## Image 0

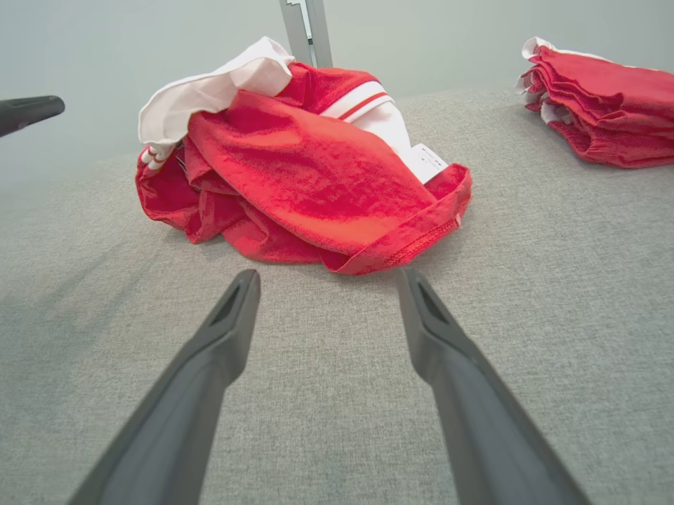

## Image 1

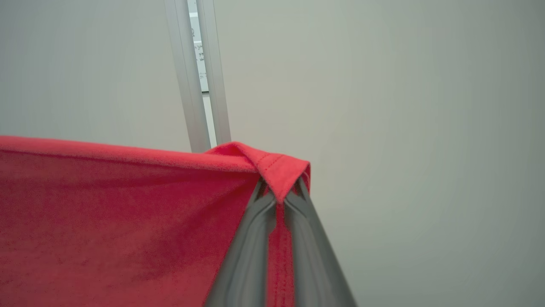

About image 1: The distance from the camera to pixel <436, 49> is 40.8 cm.
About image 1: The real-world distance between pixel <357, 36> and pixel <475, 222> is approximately 55.1 cm.
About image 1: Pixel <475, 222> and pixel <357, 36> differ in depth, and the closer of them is pixel <357, 36>.
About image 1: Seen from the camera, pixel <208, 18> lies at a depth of 38.0 cm.
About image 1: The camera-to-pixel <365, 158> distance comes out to 46.1 cm.
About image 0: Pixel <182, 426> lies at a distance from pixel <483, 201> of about 25.0 cm.
